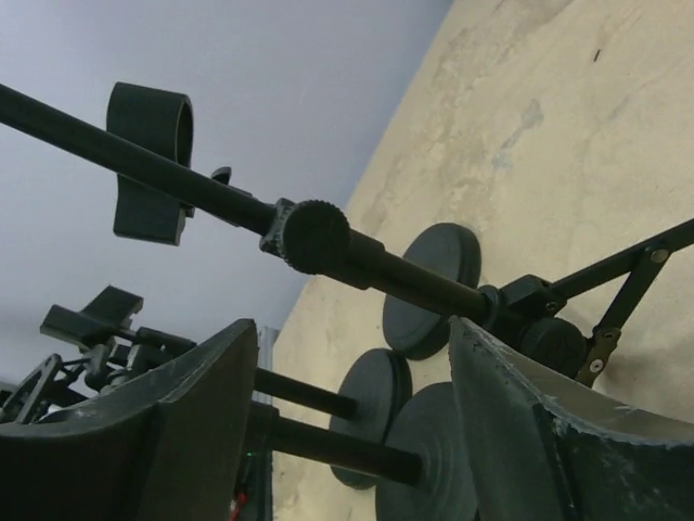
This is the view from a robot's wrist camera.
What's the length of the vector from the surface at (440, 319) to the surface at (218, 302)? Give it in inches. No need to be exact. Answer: Around 23in.
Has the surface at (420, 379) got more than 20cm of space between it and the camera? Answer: yes
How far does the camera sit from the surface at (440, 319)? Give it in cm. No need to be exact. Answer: Estimated at 32cm.
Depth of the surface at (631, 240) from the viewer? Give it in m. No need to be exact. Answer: It's 0.22m away.
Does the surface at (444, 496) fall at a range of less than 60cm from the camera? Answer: yes
